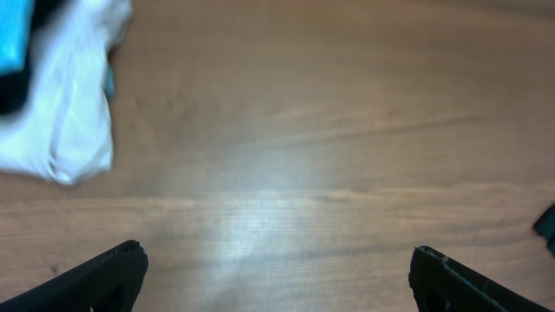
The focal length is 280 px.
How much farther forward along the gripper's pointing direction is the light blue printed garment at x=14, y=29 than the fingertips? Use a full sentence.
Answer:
Looking down the gripper's axis, the fingertips are behind the light blue printed garment at x=14, y=29 by 17.3 centimeters.
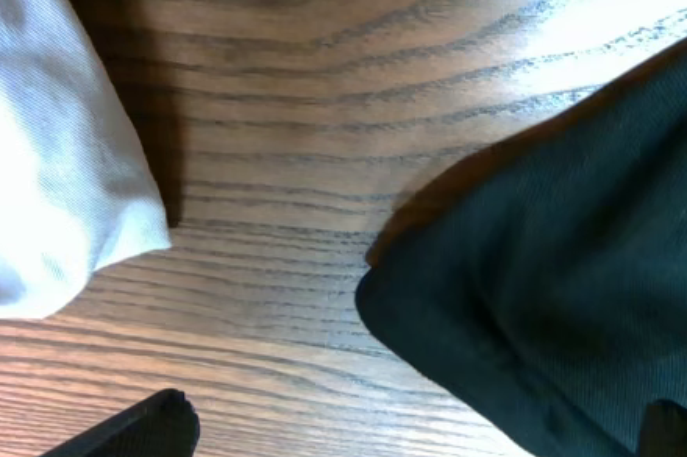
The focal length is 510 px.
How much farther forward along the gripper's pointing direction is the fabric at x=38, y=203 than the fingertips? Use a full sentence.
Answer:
Looking down the gripper's axis, the fingertips are behind the fabric at x=38, y=203 by 2.5 centimeters.
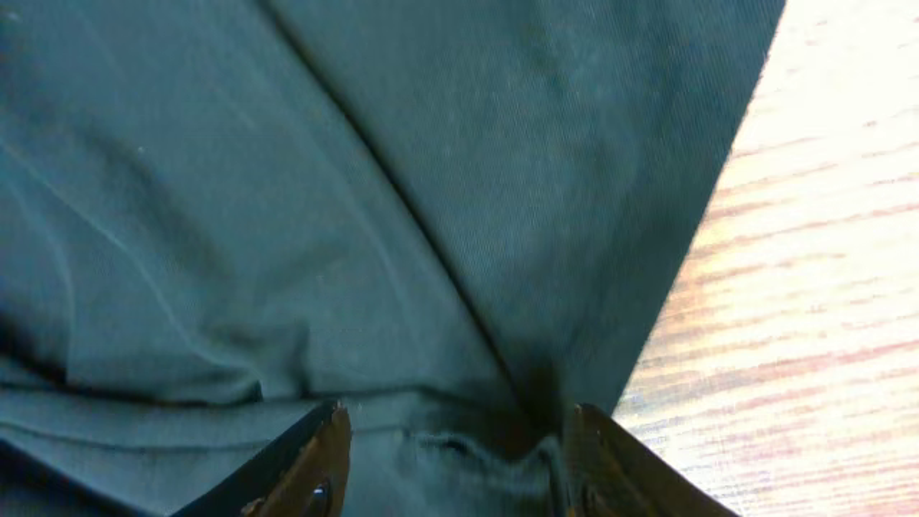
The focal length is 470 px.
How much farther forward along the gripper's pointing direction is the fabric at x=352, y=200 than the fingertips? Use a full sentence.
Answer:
Looking down the gripper's axis, the fingertips are behind the fabric at x=352, y=200 by 9.3 centimeters.
